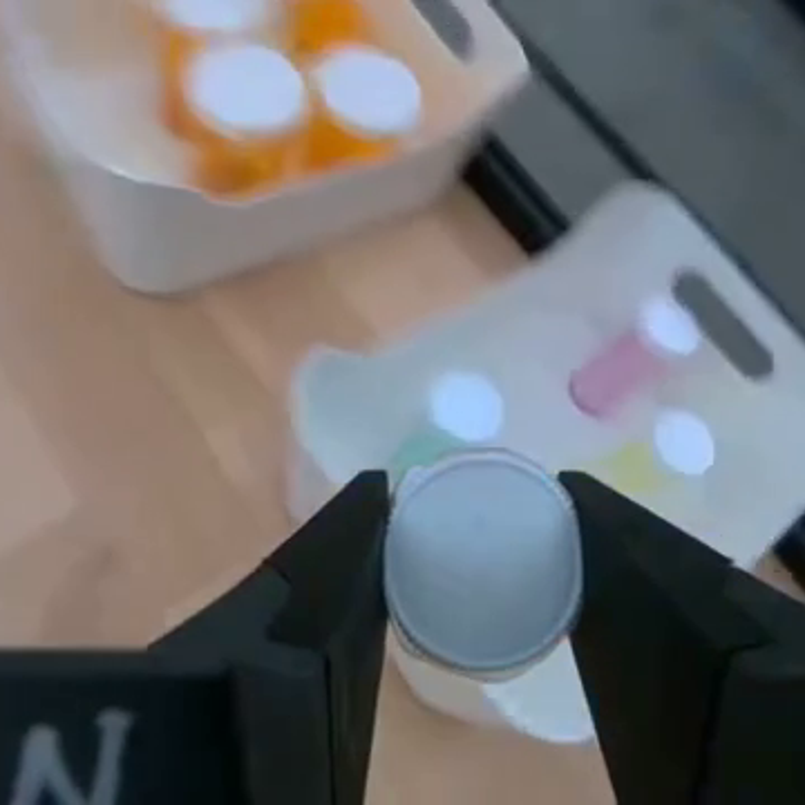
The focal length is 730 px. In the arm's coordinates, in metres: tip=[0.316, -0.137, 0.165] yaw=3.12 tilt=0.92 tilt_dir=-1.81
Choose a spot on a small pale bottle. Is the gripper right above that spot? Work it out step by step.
Small pale bottle: at (481, 562)
Spot straight below the gripper: (471, 527)
Offset right in the picture: about -0.004 m
Offset up in the picture: about -0.010 m
Picture right, in the arm's axes = (cos(yaw), sin(yaw)) = (cos(3.12), sin(3.12)) = (-1.000, 0.022)
Picture up, in the arm's axes = (-sin(yaw), cos(yaw)) = (-0.022, -1.000)
Move = offset right * picture right + offset up * picture up = -0.004 * (-1.000, 0.022) + (-0.010) * (-0.022, -1.000) = (0.004, 0.010) m
New position = tip + move = (0.316, -0.137) + (0.004, 0.010) = (0.320, -0.127) m
Length of the move = sqrt(0.004^2 + 0.010^2) = 0.011 m
Lined up (within 0.02 m)? 0.011 < 0.02, so yes
